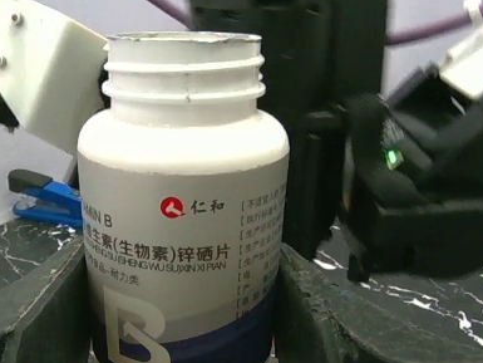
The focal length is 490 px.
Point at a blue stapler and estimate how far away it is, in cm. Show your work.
Position in the image: (52, 201)
Edges: (41, 221), (49, 177)
Apparent span = sqrt((49 - 41)^2 + (221 - 177)^2) = 45 px
Physical span: about 6.1 cm
Distance = focal length * physical span / apparent span = 490 * 6.1 / 45 = 66.4 cm
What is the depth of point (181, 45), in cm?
9.5
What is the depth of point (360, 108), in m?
0.180
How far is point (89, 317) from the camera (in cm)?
12.9
